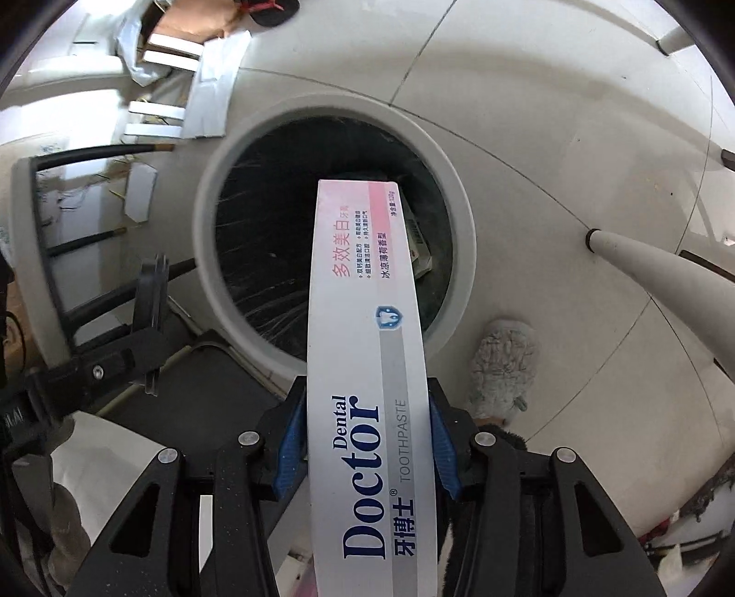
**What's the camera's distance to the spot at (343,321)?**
0.11 m from the camera.

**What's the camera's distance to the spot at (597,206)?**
0.29 m from the camera.

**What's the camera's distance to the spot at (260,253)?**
0.28 m from the camera.

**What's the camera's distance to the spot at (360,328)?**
0.11 m from the camera.

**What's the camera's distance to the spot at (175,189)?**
0.50 m from the camera.

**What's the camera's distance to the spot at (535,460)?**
0.06 m from the camera.

